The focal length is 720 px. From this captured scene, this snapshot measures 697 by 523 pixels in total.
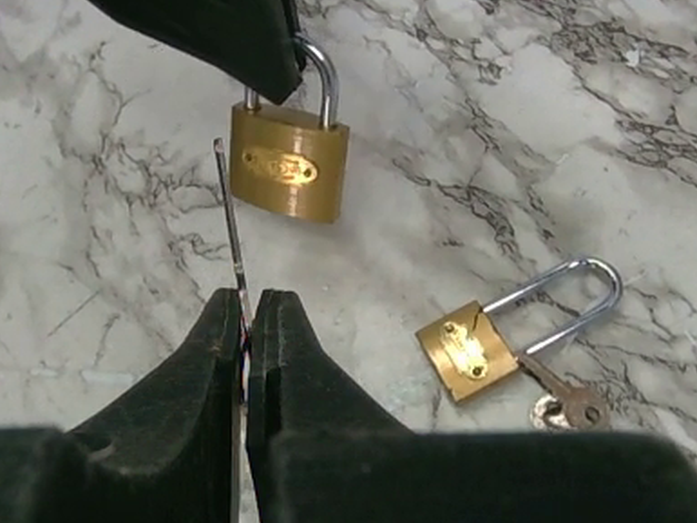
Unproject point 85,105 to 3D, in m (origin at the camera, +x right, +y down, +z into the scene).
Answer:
(-0.143, -0.085, 0.374)

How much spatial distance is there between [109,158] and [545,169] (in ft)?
0.691

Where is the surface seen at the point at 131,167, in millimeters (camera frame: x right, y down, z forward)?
(-109, -47, 347)

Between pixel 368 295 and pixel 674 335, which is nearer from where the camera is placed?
pixel 674 335

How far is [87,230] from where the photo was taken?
1.102ft

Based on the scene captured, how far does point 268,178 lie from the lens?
10.72 inches

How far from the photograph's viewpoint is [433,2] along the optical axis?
34.5cm

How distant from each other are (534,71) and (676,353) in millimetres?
133

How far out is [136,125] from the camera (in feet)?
1.174

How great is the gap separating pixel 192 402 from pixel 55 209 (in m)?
0.294

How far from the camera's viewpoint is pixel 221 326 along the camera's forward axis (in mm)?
118

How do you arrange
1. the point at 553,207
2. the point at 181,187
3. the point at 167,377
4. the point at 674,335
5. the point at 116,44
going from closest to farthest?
the point at 167,377, the point at 674,335, the point at 553,207, the point at 181,187, the point at 116,44

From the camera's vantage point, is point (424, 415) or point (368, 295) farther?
point (368, 295)

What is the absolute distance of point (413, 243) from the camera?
293mm

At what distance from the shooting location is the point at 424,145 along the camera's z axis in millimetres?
312

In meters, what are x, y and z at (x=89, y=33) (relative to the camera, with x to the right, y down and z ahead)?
(-0.152, -0.134, 0.399)

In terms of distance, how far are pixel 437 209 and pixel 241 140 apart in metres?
0.085

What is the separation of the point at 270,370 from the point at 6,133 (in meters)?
0.346

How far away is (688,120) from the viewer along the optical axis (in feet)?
0.943

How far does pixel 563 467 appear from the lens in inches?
1.38

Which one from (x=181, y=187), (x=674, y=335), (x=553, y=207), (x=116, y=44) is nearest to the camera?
(x=674, y=335)

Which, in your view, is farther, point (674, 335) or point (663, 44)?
point (663, 44)
